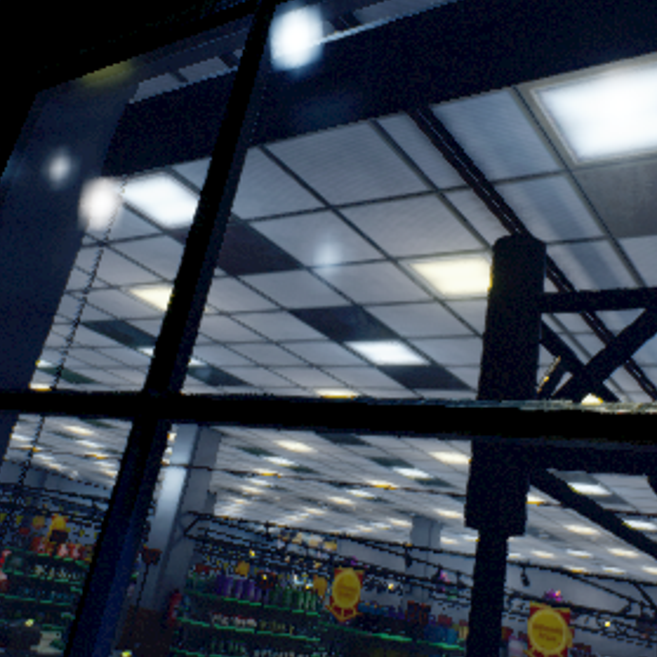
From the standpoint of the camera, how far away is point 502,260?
2.22 meters

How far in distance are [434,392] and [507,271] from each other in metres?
7.72

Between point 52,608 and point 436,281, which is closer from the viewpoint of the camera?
point 436,281

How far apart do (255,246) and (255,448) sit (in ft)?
36.7

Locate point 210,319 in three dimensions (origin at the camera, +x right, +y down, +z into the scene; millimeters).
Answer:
(-1353, -156, 8707)

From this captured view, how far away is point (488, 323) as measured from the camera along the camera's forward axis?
2.19m

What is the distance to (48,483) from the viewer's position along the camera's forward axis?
113 ft

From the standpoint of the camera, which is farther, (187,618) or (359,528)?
(359,528)

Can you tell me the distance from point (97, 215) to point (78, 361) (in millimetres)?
6218

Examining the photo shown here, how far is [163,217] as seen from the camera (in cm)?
627

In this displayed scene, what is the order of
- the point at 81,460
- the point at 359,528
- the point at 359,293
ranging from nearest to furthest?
the point at 359,293
the point at 81,460
the point at 359,528

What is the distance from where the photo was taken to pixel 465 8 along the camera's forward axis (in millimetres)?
1869

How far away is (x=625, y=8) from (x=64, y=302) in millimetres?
8555

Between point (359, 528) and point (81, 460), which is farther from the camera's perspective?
point (359, 528)

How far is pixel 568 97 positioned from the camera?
12.6ft

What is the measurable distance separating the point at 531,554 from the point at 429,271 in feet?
77.2

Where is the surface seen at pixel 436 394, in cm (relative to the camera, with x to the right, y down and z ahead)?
(140, 79, 990)

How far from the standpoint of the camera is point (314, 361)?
376 inches

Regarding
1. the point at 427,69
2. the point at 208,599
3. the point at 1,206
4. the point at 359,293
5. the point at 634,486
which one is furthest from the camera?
the point at 208,599

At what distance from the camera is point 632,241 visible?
16.9 ft

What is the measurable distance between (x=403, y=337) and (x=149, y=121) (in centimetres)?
573

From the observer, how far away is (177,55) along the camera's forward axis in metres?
2.27

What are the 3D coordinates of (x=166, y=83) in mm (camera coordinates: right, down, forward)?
(-980, -1494, 4403)
